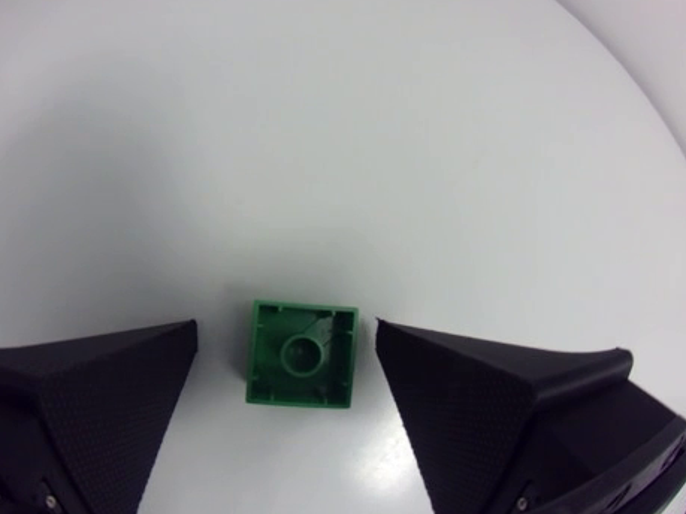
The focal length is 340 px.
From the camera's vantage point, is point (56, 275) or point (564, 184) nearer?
point (56, 275)

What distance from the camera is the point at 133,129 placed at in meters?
0.118

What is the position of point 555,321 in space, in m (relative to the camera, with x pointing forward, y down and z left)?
(0.143, 0.033, -0.107)

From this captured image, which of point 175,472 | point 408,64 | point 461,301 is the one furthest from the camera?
point 408,64

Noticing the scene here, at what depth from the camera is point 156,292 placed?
109 mm

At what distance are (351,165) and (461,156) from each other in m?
0.055

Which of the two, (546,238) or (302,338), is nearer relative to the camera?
(302,338)

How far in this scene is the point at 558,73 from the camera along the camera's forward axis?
7.48 inches

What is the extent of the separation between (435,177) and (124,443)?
0.146 m

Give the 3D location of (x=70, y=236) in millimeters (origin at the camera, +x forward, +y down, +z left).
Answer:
(104, -7, 108)

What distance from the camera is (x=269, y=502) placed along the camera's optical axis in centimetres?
10.2

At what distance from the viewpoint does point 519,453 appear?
5.1 centimetres

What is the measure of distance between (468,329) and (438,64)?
0.444 ft

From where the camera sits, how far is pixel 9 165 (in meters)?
0.100

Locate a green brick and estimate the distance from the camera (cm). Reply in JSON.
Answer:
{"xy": [304, 353], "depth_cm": 10.7}

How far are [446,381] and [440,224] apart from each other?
76mm

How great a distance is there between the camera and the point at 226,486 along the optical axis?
10.0 cm

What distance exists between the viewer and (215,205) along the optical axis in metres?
0.120
